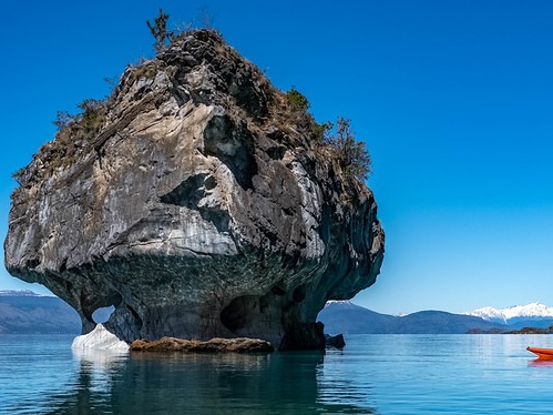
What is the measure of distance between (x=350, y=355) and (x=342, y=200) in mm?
12802

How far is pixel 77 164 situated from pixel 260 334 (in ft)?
63.8

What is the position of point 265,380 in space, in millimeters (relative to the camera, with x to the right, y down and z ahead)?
(-475, 7467, 29253)

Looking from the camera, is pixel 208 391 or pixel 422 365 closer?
pixel 208 391

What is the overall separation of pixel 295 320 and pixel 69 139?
2460 cm

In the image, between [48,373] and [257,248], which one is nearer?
[48,373]

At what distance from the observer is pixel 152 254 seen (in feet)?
149

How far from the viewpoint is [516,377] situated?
104ft

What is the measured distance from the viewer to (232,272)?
150ft

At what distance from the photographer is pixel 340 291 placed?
65986mm

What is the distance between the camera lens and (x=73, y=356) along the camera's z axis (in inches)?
2039

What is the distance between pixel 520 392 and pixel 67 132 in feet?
153

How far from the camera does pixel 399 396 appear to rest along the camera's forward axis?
77.4ft

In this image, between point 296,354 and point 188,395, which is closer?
point 188,395

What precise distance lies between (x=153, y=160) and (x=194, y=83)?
584cm

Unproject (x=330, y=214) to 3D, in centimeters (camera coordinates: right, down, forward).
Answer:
(425, 56, 5274)

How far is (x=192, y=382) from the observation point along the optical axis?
28.0m

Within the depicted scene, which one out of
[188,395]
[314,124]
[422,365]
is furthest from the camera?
[314,124]

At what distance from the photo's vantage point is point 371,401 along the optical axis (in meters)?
22.3

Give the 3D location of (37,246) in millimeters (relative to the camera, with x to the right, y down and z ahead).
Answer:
(-18857, 3141, 55225)

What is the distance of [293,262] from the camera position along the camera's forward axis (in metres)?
47.0

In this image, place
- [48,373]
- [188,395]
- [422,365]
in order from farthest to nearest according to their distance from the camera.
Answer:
[422,365], [48,373], [188,395]

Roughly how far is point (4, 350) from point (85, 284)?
23.4 metres
